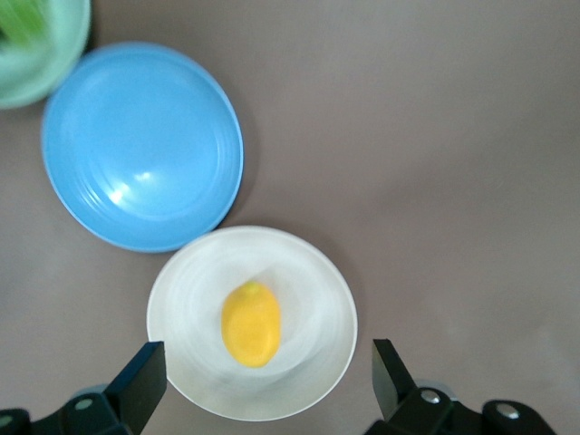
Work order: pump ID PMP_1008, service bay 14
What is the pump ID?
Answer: PMP_1008
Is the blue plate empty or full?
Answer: The blue plate is empty.
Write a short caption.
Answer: A robot gripper approaches colourful plates on a plain tabletop.
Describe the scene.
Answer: Three round dishes, coloured pale green, blue and white, sit on a plain grey-brown surface. A yellow lemon-like item rests on the white one, and something green is on the pale green one at the corner. Two black gripper fingers reach in from the bottom edge.
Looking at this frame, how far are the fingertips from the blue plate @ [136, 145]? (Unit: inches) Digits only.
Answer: 10.8
